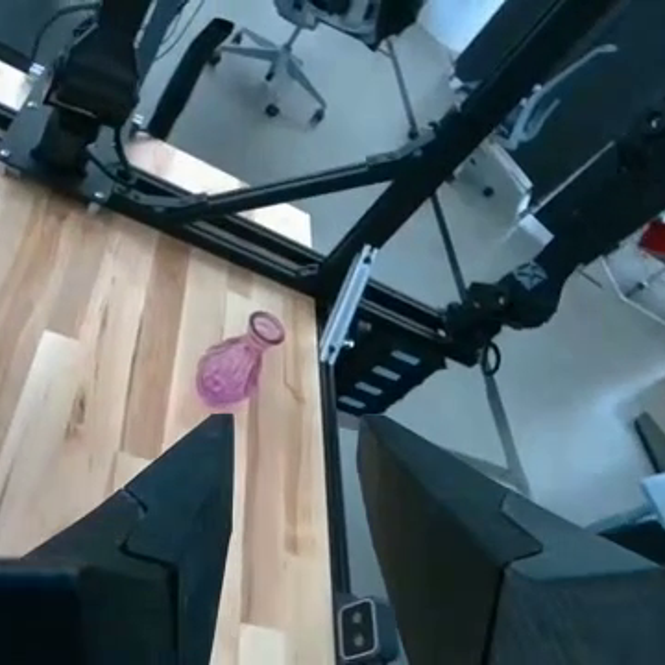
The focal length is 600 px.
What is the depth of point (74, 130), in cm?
64.1
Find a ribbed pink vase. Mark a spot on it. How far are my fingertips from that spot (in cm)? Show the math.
Where the fingertips would meet: at (306, 442), depth ~ 11.0 cm
Ribbed pink vase: at (233, 359), depth ~ 57.7 cm
Ahead = object depth - fingertip depth = 57.7 - 11.0 = 46.7 cm
Right of the fingertips ~ -2.7 cm
Down from the fingertips ~ 0.2 cm
Straight-line distance = sqrt(ahead**2 + right**2 + down**2) = sqrt(46.7**2 + (-2.7)**2 + 0.2**2) = 46.8 cm
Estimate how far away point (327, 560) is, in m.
0.572
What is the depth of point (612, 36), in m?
3.552
